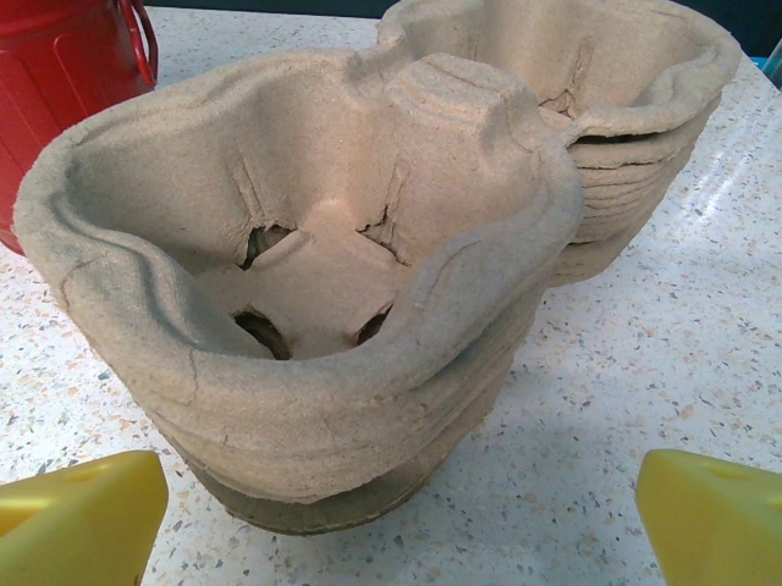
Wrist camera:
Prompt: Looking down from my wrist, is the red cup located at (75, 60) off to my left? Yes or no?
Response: Yes.

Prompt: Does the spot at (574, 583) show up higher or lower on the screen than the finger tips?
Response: Lower.

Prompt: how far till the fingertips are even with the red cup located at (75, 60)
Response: Roughly 4.7in.

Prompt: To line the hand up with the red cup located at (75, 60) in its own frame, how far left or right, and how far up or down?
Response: 4.5in left, then 2.9in up.

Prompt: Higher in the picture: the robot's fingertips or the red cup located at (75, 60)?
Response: The red cup located at (75, 60).

